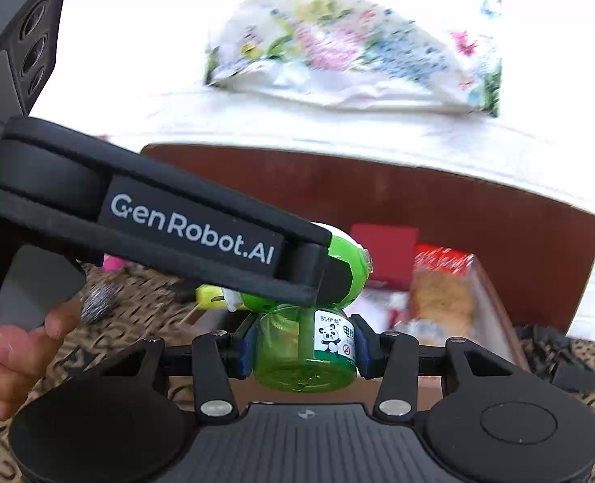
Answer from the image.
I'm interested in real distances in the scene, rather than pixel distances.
The distance separating pixel (446, 228) and pixel (483, 131) is roughly 159mm.
The distance separating pixel (290, 193) and pixel (393, 95) is roughly 205mm.
The distance separating pixel (237, 168) and pixel (464, 211) is roughly 342mm.
